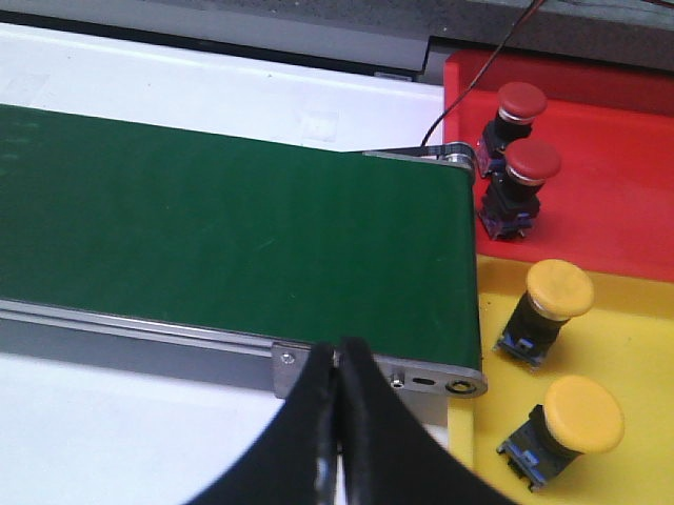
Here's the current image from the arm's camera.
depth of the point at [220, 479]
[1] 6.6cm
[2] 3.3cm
1
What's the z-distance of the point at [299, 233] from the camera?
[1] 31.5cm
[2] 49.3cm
1
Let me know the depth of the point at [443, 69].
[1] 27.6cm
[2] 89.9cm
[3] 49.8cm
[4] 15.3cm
3
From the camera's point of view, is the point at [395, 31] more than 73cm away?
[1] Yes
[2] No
2
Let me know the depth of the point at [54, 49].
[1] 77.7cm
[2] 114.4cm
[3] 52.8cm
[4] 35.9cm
3
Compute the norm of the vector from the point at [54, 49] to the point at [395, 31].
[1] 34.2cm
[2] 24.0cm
1
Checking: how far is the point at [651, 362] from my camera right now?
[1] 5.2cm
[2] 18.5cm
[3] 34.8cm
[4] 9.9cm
3
